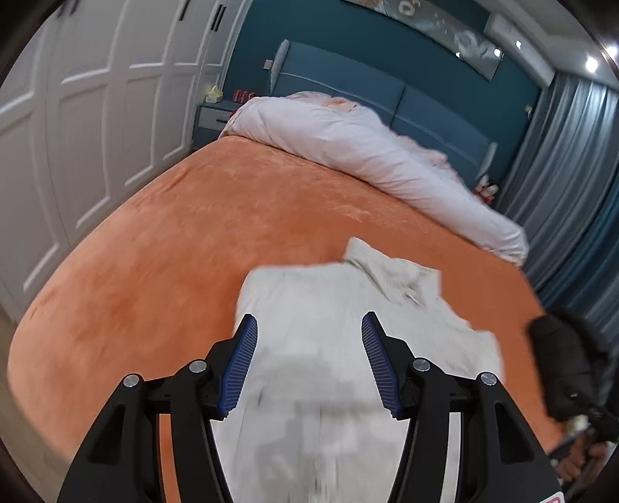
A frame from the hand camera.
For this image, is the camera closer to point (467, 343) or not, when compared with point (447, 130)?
yes
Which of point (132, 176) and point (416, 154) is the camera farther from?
point (416, 154)
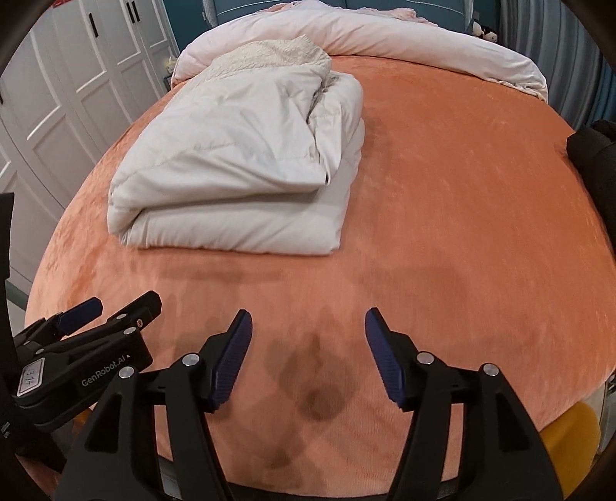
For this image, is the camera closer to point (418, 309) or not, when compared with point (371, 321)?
no
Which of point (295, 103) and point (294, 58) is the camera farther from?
point (294, 58)
